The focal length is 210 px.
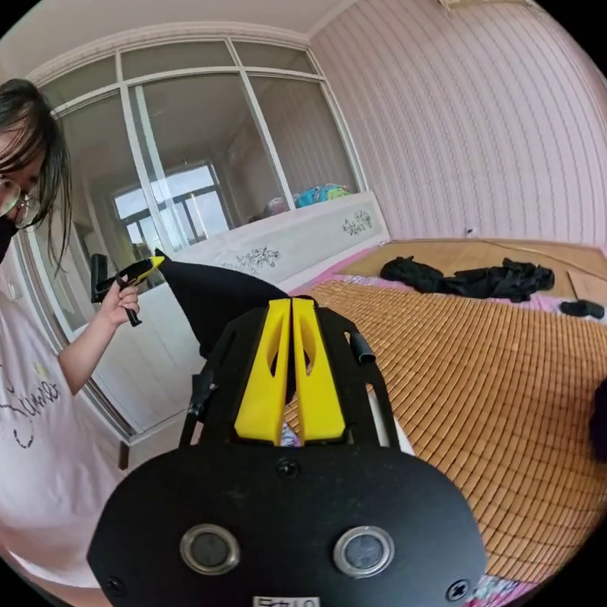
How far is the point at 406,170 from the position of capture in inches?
59.22

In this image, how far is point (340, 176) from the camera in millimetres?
1991

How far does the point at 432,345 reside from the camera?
0.604 m

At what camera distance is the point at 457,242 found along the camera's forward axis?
1.265m

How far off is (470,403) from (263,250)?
1.247m

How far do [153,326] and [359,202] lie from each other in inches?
71.70

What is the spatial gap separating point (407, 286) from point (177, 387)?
59.39 inches

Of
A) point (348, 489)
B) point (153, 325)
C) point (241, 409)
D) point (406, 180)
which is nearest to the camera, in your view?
point (348, 489)

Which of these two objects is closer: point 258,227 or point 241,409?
point 241,409

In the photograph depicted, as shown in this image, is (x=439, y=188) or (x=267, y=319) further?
(x=439, y=188)

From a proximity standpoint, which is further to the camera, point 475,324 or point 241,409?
point 475,324

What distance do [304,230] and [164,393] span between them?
1.471m

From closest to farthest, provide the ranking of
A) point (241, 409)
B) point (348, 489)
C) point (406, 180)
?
1. point (348, 489)
2. point (241, 409)
3. point (406, 180)

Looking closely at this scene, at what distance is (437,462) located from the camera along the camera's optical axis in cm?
30.8

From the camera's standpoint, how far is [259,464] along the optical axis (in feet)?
0.145

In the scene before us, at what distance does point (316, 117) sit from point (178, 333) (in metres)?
2.382

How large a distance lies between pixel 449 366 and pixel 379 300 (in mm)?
493

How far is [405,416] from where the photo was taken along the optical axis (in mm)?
434

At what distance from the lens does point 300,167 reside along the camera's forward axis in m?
2.280

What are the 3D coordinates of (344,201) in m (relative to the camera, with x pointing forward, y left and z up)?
(1.611, -0.339, 0.818)

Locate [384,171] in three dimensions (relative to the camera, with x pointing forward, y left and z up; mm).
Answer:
(1661, -749, 1182)

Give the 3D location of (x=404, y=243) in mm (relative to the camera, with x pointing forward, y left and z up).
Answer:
(1609, -827, 485)

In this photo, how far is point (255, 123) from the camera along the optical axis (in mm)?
1304
